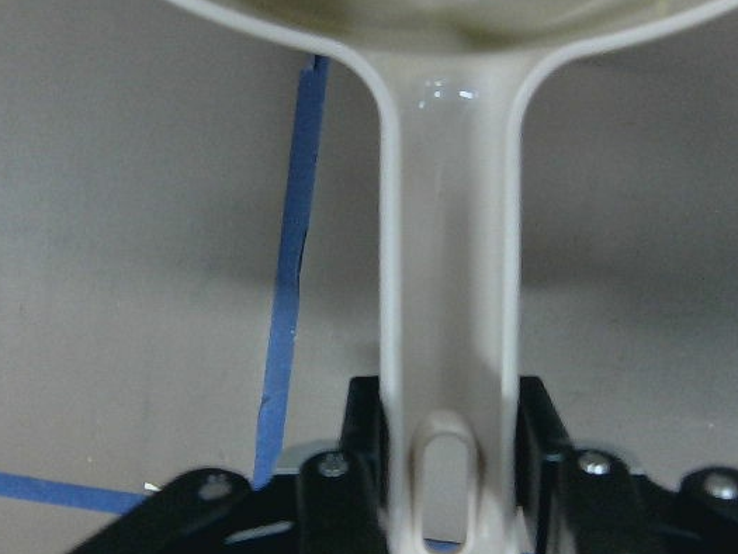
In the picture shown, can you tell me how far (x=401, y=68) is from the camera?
0.156 metres

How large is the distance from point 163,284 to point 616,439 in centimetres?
18.3

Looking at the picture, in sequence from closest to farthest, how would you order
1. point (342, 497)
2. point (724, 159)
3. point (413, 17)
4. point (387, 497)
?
point (342, 497), point (387, 497), point (413, 17), point (724, 159)

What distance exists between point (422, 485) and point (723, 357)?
0.506 feet

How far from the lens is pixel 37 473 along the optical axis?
0.853 ft

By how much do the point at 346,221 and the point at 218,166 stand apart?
52mm

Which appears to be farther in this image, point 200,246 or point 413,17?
point 200,246

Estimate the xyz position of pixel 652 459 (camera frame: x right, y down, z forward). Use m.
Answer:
(0.109, 0.070, 0.245)

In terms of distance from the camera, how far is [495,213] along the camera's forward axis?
0.491 ft

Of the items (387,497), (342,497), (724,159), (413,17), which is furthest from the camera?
(724,159)

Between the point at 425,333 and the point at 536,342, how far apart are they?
10.6 centimetres

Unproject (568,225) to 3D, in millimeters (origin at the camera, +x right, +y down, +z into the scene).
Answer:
(75, -19, 241)

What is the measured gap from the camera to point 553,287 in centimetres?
24.3

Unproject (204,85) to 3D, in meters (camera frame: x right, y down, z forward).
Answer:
(-0.061, -0.072, 0.246)

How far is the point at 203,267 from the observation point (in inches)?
9.89

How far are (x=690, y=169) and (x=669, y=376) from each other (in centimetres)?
7.8

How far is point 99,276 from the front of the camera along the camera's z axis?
0.254 metres

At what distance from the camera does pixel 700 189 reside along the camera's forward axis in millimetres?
237

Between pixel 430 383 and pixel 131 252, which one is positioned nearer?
pixel 430 383

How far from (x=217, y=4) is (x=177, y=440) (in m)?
0.171

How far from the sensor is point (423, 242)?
154 millimetres

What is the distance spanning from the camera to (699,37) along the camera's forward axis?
234mm

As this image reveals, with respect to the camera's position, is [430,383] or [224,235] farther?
[224,235]
